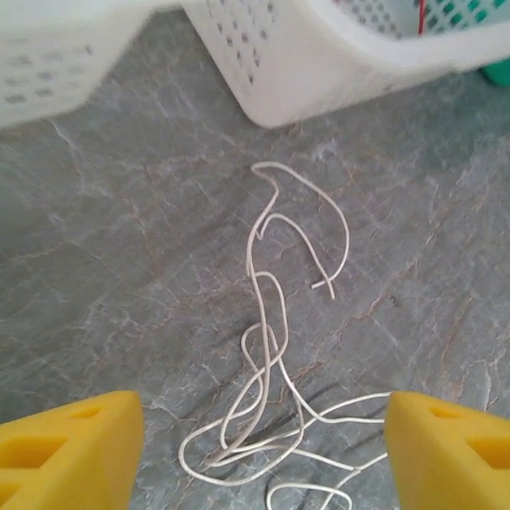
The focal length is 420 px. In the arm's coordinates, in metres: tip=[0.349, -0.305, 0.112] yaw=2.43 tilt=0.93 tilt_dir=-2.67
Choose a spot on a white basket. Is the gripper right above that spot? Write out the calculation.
White basket: pixel (295, 58)
Where the gripper would land: (161, 418)
Offset right in the picture: about 0.026 m
Offset up in the picture: about 0.136 m
Picture right, in the arm's axes = (cos(yaw), sin(yaw)) = (cos(2.43), sin(2.43)) = (-0.757, 0.653)
Picture up, in the arm's axes = (-sin(yaw), cos(yaw)) = (-0.653, -0.757)
Move = offset right * picture right + offset up * picture up = 0.026 * (-0.757, 0.653) + 0.136 * (-0.653, -0.757) = (-0.108, -0.086) m
New position = tip + move = (0.349, -0.305) + (-0.108, -0.086) = (0.241, -0.391) m
Distance to move = sqrt((-0.108)^2 + (-0.086)^2) = 0.138 m
Lined up (within 0.02 m)? 0.138 >= 0.02, so no
